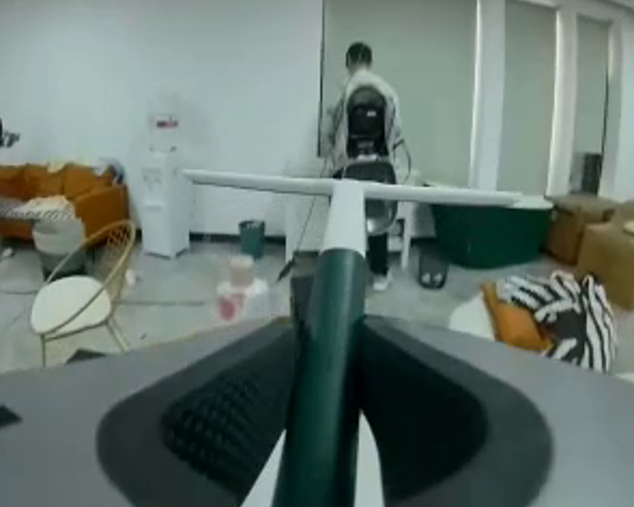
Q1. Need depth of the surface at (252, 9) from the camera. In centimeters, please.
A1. It's 222.9 cm away.

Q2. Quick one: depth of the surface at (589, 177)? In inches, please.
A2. That's 117.3 in.

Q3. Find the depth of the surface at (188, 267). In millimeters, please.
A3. Somewhere near 2543 mm.

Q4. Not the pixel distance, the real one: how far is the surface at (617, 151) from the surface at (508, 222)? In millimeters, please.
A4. Roughly 2008 mm in a straight line.

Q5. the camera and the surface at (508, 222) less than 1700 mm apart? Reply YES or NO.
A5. NO

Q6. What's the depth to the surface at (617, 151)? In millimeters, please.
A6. Depth: 2671 mm.

